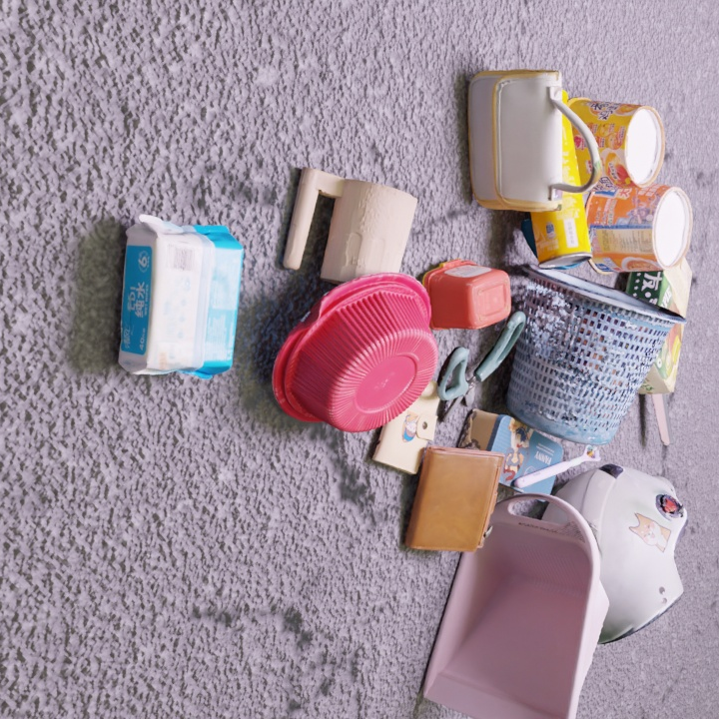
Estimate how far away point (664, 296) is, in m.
1.40
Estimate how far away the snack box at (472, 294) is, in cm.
109.3
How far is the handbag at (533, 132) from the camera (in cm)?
107.1
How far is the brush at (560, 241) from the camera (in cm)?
124.3
